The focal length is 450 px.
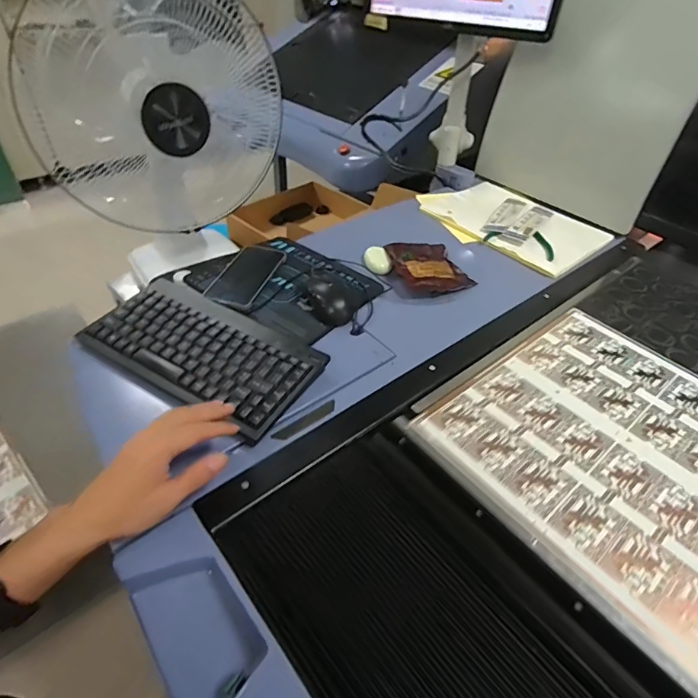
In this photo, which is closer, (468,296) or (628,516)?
(628,516)

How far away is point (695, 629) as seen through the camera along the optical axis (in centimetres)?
37.7

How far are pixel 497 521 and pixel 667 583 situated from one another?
0.500 ft

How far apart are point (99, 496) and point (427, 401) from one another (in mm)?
355

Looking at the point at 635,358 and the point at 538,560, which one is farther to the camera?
the point at 635,358

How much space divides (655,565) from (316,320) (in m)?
0.473

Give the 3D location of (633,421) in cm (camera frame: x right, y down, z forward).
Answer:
(34.7, 8.8, 54.4)

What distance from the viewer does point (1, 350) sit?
96.6 cm

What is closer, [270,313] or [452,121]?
[270,313]

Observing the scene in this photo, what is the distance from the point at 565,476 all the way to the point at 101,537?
45.3cm

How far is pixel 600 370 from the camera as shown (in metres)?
0.607

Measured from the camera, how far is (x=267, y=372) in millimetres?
530

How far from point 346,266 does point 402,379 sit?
0.270m

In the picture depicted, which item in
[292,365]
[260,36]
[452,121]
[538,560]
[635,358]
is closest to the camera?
[538,560]

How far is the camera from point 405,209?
936 millimetres

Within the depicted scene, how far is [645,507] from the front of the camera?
18.08 inches

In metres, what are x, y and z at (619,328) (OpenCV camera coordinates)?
(0.413, -0.032, 0.682)

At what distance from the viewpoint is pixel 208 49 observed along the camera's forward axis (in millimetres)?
923

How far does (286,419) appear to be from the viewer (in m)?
0.508

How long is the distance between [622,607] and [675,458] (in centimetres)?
20.8

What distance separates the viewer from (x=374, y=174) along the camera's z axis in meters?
1.673

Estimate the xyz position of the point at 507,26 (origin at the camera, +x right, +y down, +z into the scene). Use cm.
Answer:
(29.9, -60.7, 84.0)

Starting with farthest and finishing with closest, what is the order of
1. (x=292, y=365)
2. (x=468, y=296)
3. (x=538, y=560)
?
(x=468, y=296)
(x=292, y=365)
(x=538, y=560)
